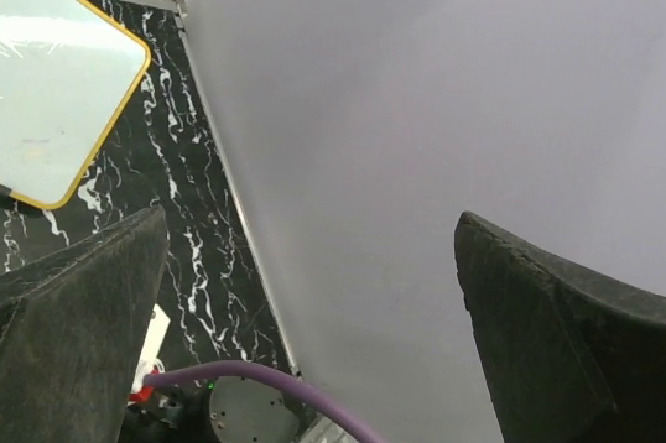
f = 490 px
lens-to-white framed board at (32, 72) distance: 19 inches
sideways move to the white framed board at (32, 72): 11 inches to the left
